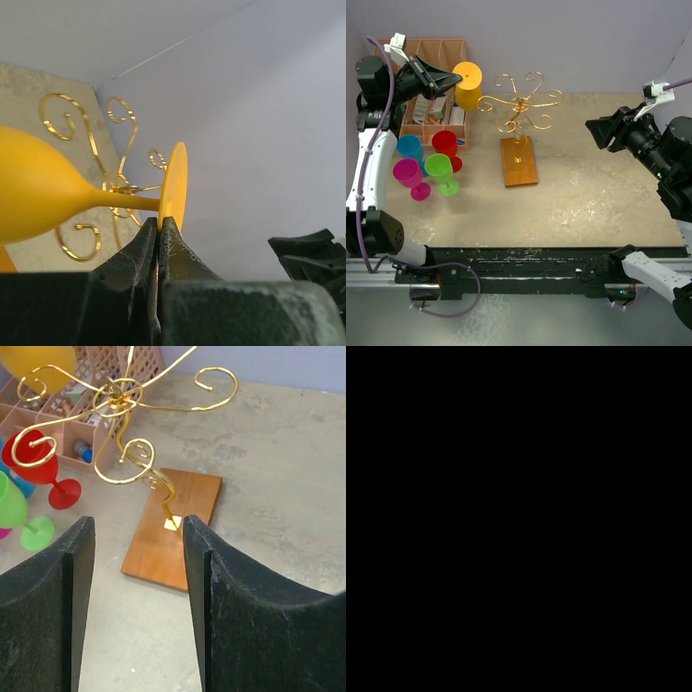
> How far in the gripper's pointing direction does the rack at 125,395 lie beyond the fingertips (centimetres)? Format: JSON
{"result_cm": 23.4}
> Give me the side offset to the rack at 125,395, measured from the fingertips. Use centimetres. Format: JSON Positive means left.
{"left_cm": 1.4}
